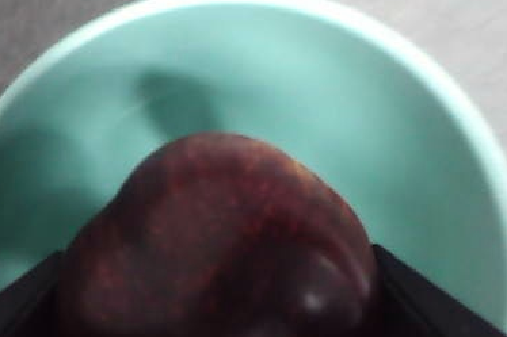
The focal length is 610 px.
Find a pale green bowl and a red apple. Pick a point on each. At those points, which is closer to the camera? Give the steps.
Pale green bowl: pixel (289, 69), depth ≈ 15.4 cm
Red apple: pixel (217, 297), depth ≈ 8.8 cm
Compare the depths: 8.8 < 15.4
Closer: red apple
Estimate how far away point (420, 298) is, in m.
0.098
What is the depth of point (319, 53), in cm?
14.5
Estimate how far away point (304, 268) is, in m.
0.091
